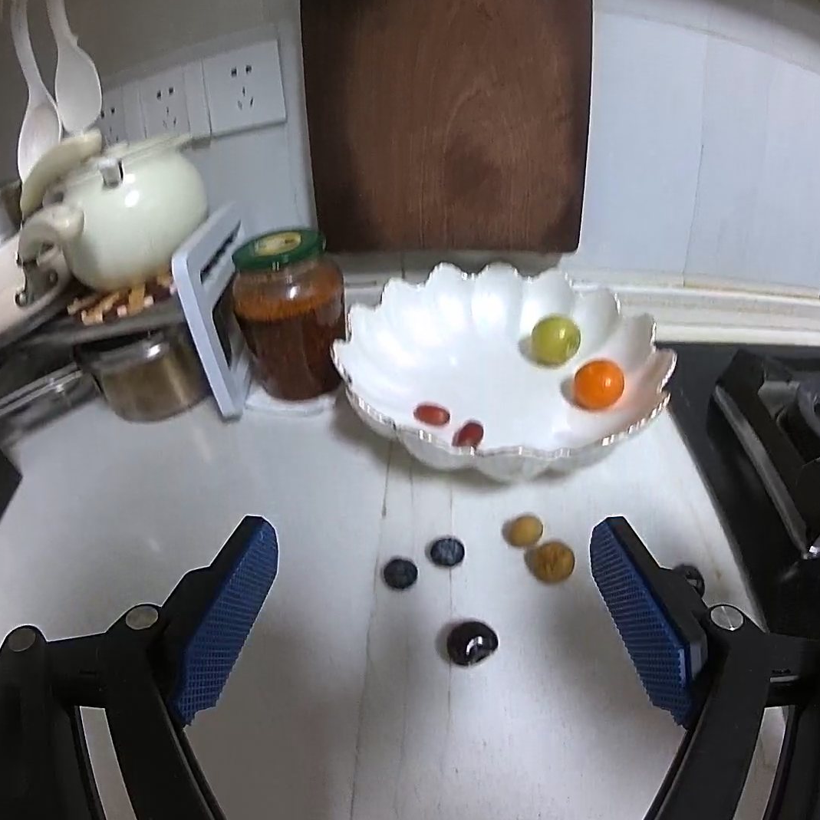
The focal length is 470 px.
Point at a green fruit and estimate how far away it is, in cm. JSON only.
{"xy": [555, 337], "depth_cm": 42.7}
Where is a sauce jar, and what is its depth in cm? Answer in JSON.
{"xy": [287, 288], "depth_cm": 36.5}
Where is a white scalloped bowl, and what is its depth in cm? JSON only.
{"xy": [445, 340], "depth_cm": 47.9}
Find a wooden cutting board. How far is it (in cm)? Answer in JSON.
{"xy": [445, 28], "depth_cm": 32.7}
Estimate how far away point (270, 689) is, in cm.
22.7
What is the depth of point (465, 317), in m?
0.494
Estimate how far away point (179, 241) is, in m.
0.366
